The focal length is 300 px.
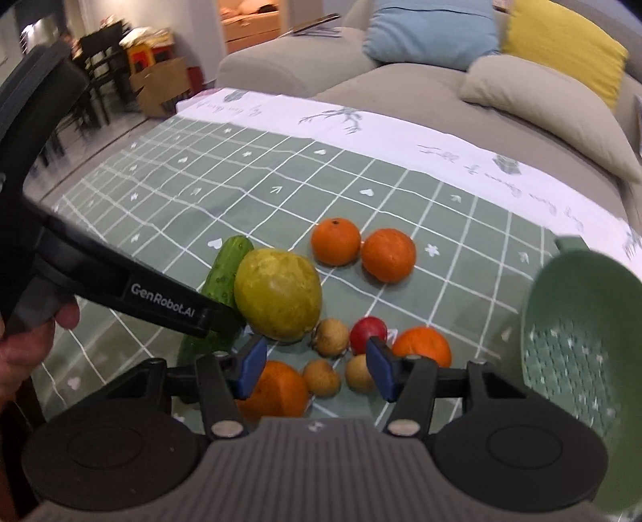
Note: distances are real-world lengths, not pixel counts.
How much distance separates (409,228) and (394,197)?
51 mm

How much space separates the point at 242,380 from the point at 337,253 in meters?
0.170

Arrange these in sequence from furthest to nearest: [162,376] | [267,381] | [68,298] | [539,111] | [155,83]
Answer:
1. [155,83]
2. [539,111]
3. [267,381]
4. [68,298]
5. [162,376]

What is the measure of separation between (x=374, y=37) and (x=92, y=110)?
2713 millimetres

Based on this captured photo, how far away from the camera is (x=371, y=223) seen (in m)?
0.296

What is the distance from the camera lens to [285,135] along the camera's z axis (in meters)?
0.428

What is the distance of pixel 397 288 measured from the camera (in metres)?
0.247

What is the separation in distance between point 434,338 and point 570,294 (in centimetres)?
14.0

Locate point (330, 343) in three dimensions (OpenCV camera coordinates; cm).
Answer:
(0.9, 4.9, 20.2)

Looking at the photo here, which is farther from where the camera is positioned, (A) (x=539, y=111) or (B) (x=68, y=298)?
(A) (x=539, y=111)

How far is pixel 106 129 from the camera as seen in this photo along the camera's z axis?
1852 mm

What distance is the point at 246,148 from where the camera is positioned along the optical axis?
41.1cm

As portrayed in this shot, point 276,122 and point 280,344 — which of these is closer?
point 280,344

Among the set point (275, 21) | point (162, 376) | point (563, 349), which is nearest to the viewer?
point (162, 376)

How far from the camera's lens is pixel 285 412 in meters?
0.163

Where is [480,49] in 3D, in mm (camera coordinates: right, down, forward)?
(478, -644, 601)

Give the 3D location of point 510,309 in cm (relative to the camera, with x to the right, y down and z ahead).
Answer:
(17.1, 3.4, 22.4)

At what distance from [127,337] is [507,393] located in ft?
0.901

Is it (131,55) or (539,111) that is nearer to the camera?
(539,111)

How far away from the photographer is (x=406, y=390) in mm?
74

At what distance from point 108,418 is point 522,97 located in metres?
0.687

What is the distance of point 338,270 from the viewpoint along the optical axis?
10.32 inches

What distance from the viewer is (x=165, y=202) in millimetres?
342
